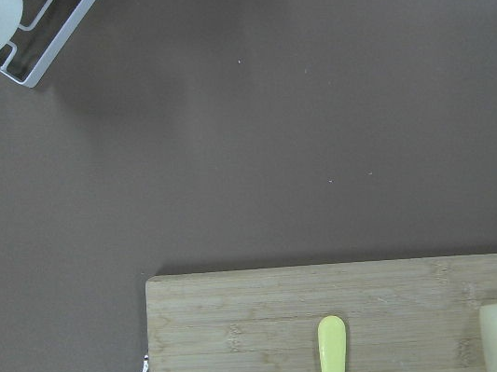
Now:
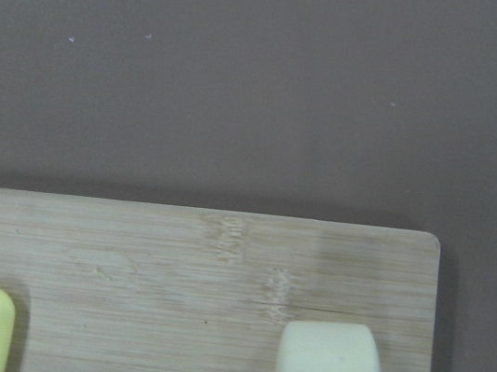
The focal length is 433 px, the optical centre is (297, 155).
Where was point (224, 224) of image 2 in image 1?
[437, 264]
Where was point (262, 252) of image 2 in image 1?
[458, 275]
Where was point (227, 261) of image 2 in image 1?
[442, 282]
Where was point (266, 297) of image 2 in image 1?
[465, 297]
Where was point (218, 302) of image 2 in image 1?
[442, 303]
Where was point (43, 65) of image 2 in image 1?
[317, 197]
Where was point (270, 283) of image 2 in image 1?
[465, 290]
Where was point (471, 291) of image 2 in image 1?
out of view
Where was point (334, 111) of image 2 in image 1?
[473, 197]
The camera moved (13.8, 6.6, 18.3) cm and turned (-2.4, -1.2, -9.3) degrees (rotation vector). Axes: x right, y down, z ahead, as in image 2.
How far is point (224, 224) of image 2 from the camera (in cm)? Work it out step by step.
In image 1: (437, 264)
Lens distortion: small
With the camera's turn undone = (437, 264) rotated by (2.4, 1.2, 9.3) degrees = (428, 267)
Disparity in x = 428 − 224 = 204 px
Pixels from centre = 428 − 297 = 131 px
Depth = (focal length × move right − pixels from centre × move ahead) / disparity = (433 × 13.8 − 131 × 18.3) / 204 = (5975.4 − 2397.3) / 204 = 3578.1 / 204 = 17.5 cm
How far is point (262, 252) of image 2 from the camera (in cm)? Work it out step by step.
In image 1: (458, 275)
Lens distortion: small
With the camera's turn undone = (458, 275) rotated by (2.4, 1.2, 9.3) degrees = (446, 282)
Disparity in x = 446 − 262 = 184 px
Pixels from centre = 446 − 297 = 149 px
Depth = (focal length × move right − pixels from centre × move ahead) / disparity = (433 × 13.8 − 149 × 18.3) / 184 = (5975.4 − 2726.7) / 184 = 3248.7 / 184 = 17.7 cm
